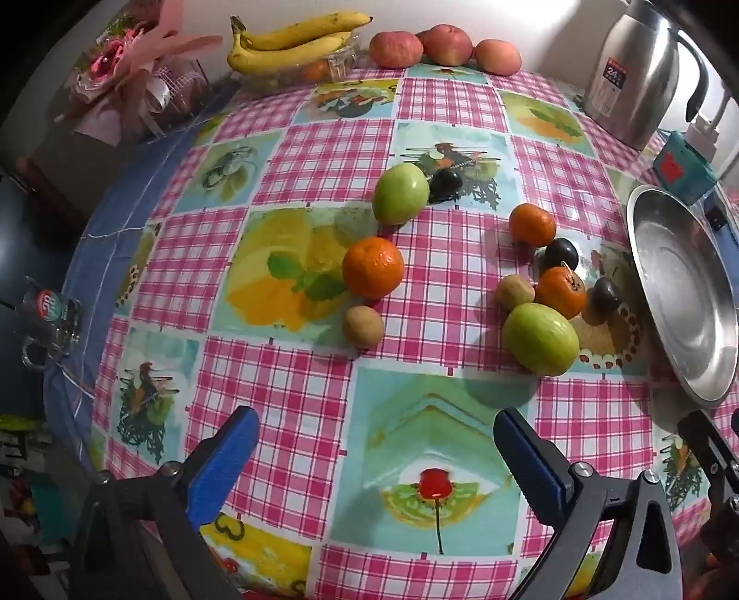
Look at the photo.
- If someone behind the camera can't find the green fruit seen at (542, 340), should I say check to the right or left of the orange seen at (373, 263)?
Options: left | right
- right
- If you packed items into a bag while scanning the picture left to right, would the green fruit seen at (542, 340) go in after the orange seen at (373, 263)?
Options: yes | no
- yes
